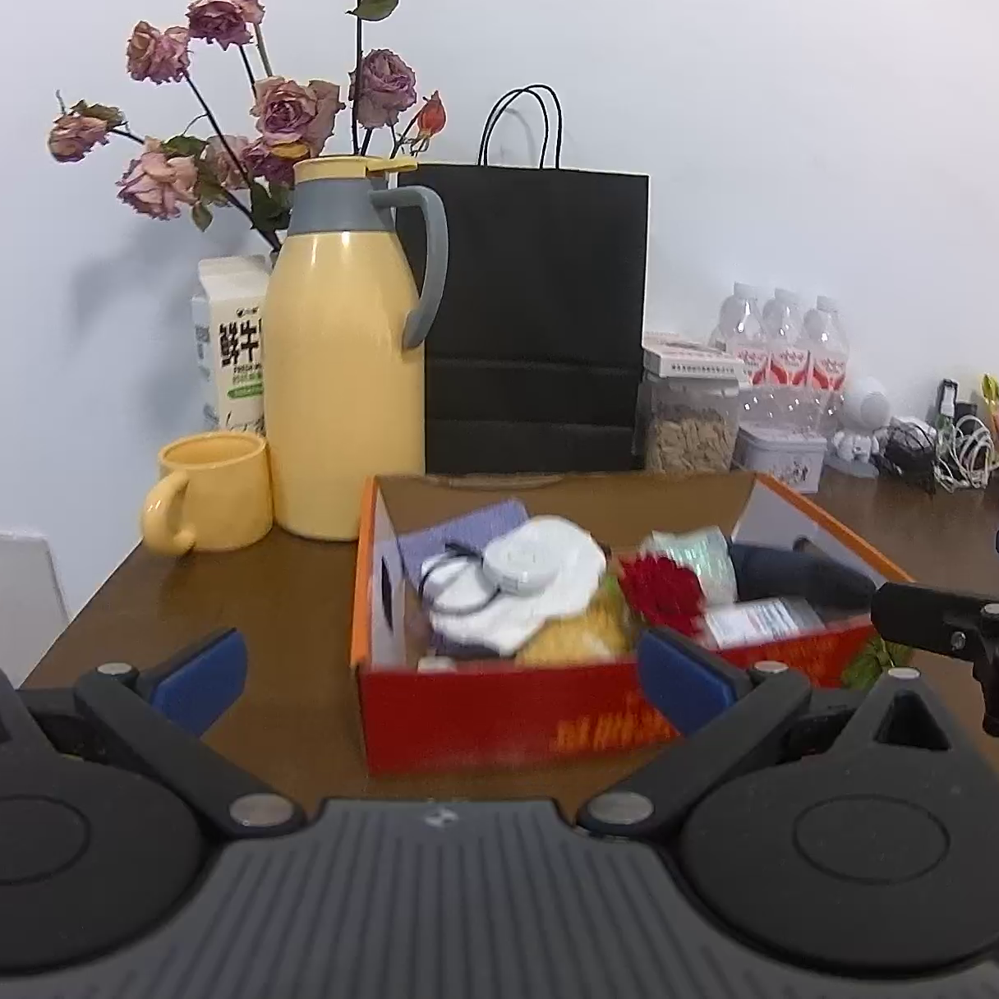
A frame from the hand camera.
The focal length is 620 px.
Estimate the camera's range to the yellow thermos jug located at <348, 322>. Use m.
0.450 metres

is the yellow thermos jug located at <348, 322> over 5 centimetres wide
Yes

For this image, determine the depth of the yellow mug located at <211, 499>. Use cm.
46.6 centimetres

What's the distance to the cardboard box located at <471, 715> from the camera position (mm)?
253 millimetres

